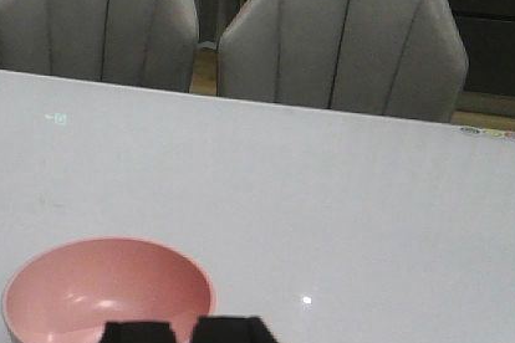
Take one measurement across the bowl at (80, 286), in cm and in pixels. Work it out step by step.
Physical size ~ 13.2 cm
Opposite edges: (11, 338), (203, 271)
Size in the image = sqrt((203 - 11)**2 + (338 - 271)**2) = 203 px
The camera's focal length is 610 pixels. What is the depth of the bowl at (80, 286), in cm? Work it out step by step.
Distance from the camera = focal length * physical size / size in the image = 610 * 13.2 / 203 = 39.7 cm
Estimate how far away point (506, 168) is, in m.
0.737
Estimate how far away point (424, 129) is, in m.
0.839
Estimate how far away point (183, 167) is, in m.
0.699
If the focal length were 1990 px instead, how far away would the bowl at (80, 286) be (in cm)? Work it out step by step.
Distance from the camera = focal length * physical size / size in the image = 1990 * 13.2 / 203 = 129.4 cm
